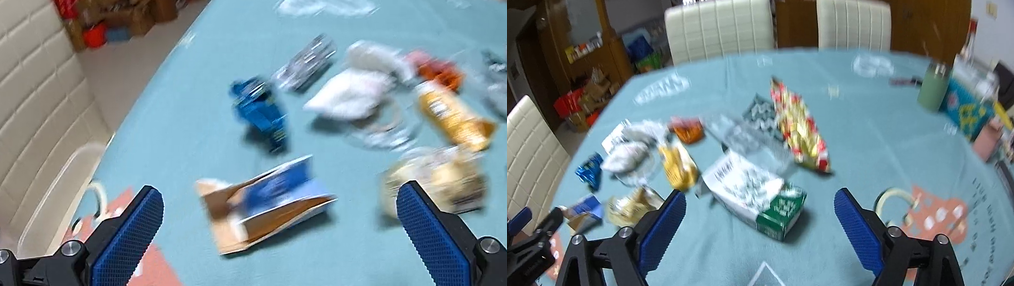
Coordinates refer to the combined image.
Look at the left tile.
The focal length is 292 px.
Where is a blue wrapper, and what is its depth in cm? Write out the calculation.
Location: (259, 113)
Endpoints: (245, 122), (281, 107)
Size in pixels = sqrt((281 - 245)^2 + (122 - 107)^2) = 39 px
Actual size ≈ 3.1 cm
Distance = focal length * actual size / size in pixels = 292 * 3.1 / 39 = 23.2 cm
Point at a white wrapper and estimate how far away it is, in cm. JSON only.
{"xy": [350, 88], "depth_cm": 24.7}
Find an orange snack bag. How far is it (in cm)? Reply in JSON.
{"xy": [452, 115], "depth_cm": 23.4}
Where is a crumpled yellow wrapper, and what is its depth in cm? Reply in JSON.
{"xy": [435, 184], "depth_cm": 16.7}
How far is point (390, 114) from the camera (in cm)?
26.6
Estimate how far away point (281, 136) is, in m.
0.23
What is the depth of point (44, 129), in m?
0.45
